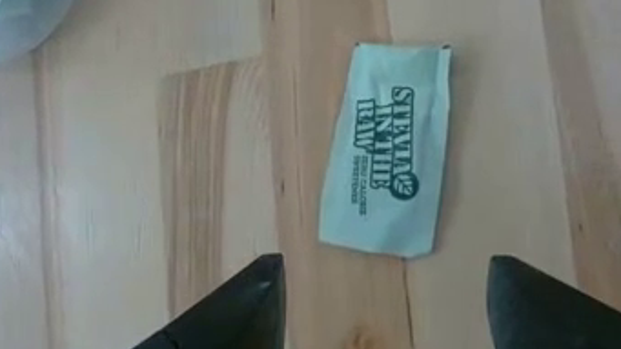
Input: How much further along its pointing direction must the tool tip go to reach the level of the small green-and-white paper sweetener packet?
Output: About 2.7 inches along the axis.
